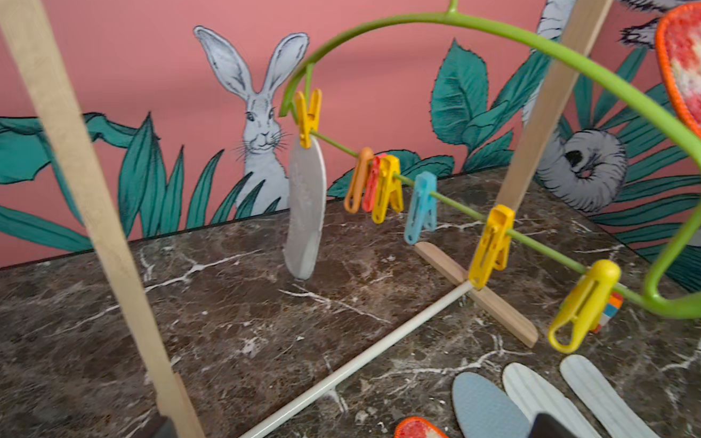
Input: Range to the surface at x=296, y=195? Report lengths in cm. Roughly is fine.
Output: Around 45 cm.
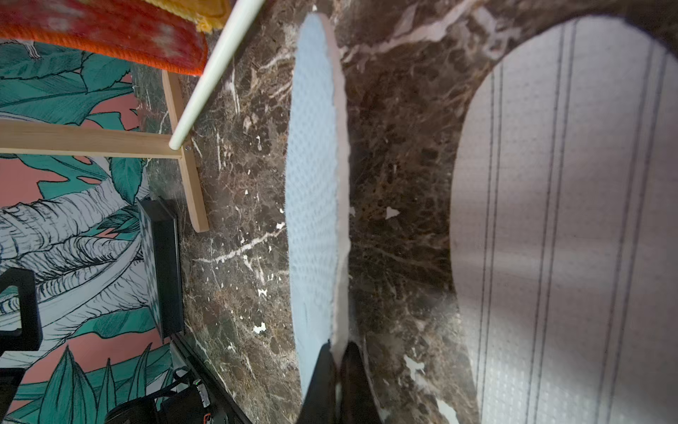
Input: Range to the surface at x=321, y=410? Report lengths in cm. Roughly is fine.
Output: Around 6 cm.
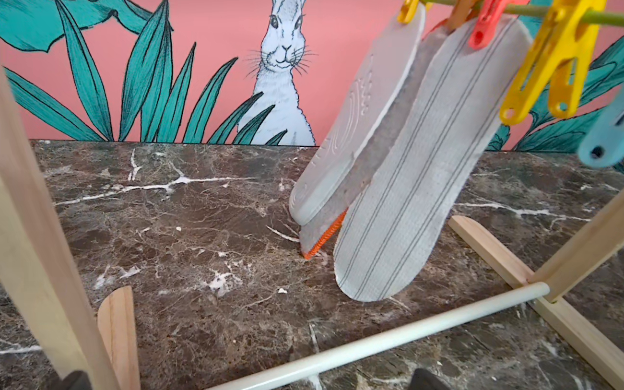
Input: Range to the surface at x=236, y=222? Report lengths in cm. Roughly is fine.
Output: Around 38 cm.
